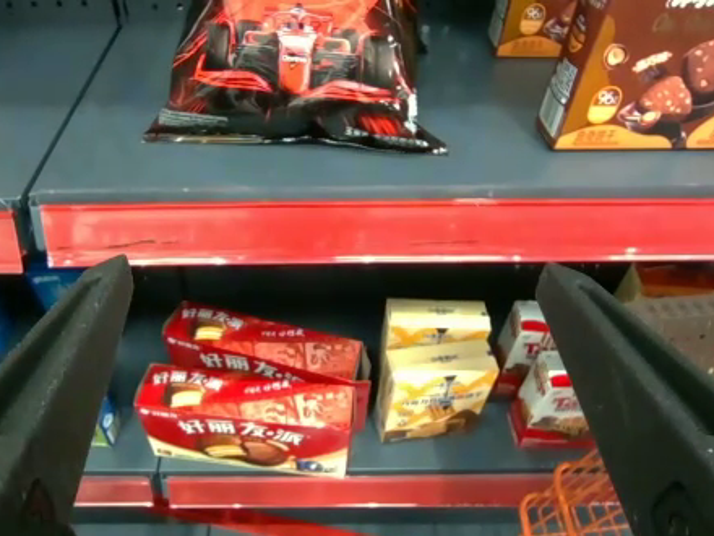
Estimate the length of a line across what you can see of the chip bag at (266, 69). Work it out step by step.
True span ≈ 16.7 cm
Opposite edges: (172, 65), (414, 76)
Apparent span = √((414 − 172)² + (76 − 65)²) = 242 px
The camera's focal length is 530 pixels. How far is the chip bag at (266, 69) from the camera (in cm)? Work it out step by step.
Distance from the camera = focal length × true span / apparent span = 530 × 16.7 / 242 = 36.6 cm
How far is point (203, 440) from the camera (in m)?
0.633
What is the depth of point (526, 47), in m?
0.490
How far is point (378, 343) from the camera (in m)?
0.739
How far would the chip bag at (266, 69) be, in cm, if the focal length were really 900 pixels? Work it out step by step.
Distance from the camera = focal length × true span / apparent span = 900 × 16.7 / 242 = 62.1 cm
